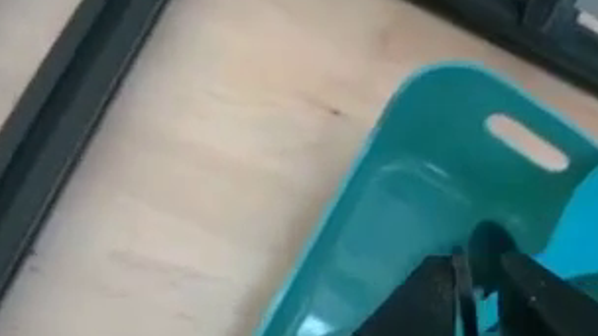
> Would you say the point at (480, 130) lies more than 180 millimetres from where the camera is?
yes
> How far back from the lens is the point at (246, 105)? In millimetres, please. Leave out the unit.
247
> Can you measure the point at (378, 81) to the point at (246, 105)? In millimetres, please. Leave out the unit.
56
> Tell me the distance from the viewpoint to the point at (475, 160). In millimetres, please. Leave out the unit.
239
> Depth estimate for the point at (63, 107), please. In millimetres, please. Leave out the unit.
215
